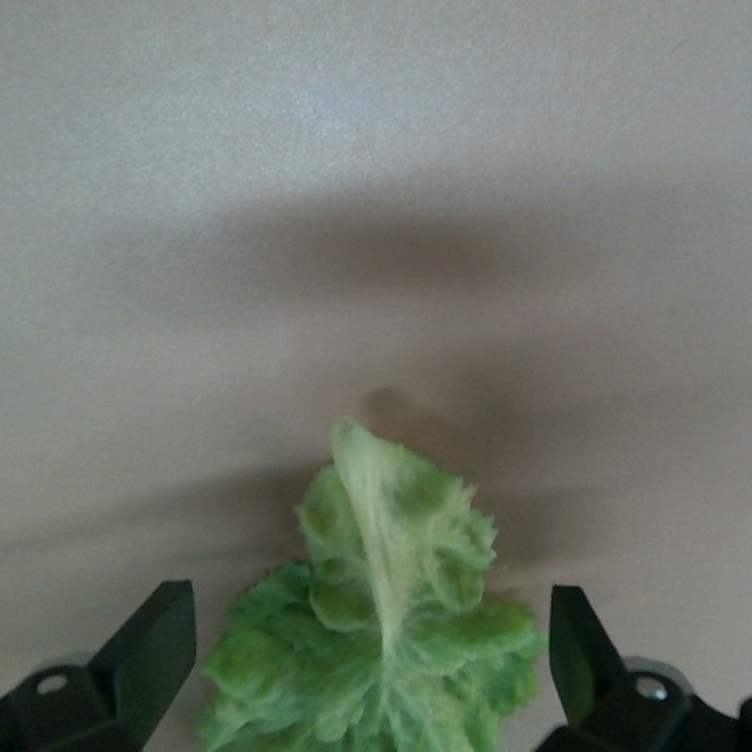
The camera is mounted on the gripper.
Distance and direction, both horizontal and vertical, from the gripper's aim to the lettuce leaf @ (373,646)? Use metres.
left 0.003 m, down 0.033 m

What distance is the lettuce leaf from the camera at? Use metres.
~0.201 m

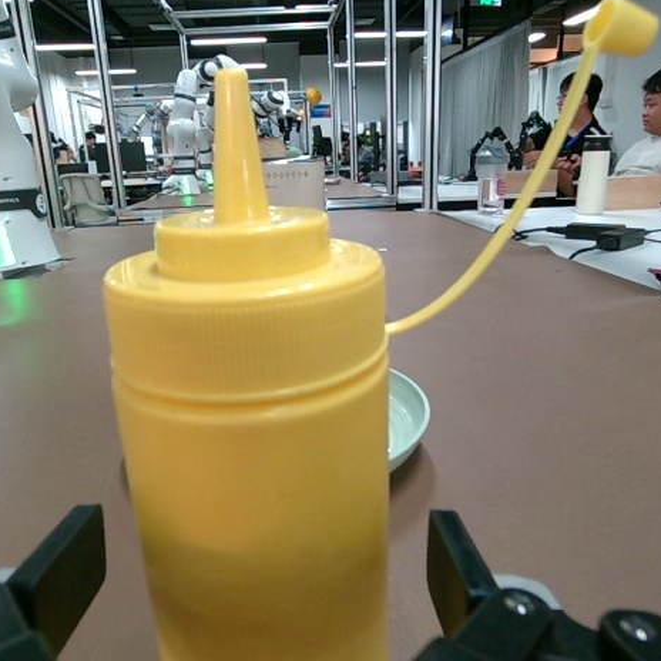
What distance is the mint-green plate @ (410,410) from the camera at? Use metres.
~0.376 m

